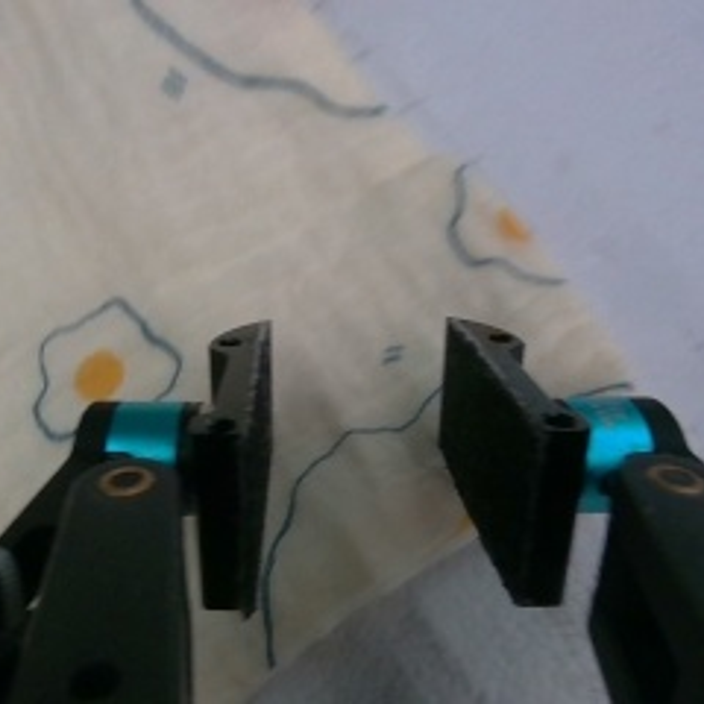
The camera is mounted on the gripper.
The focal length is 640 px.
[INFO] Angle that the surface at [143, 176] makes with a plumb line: 86°
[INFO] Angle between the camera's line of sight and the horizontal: 68°
